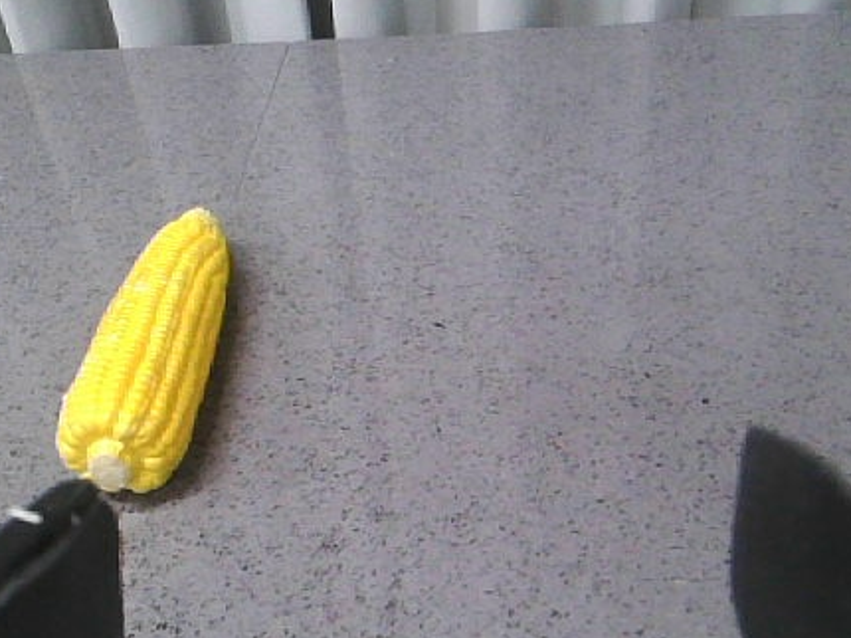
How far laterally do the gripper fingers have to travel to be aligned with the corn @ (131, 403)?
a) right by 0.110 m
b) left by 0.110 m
b
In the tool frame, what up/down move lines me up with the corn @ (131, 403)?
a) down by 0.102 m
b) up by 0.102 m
a
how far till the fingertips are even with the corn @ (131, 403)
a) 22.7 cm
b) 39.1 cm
a
